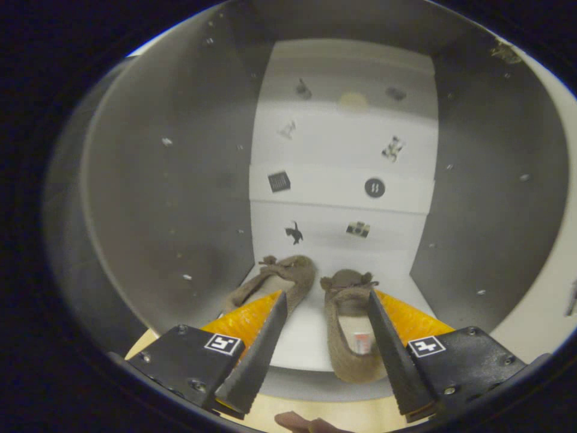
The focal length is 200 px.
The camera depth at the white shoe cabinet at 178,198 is 188 millimeters.
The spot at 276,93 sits 310 millimeters from the camera.
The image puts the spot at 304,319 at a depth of 264 millimeters.
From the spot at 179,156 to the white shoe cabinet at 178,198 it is 50 millimeters.
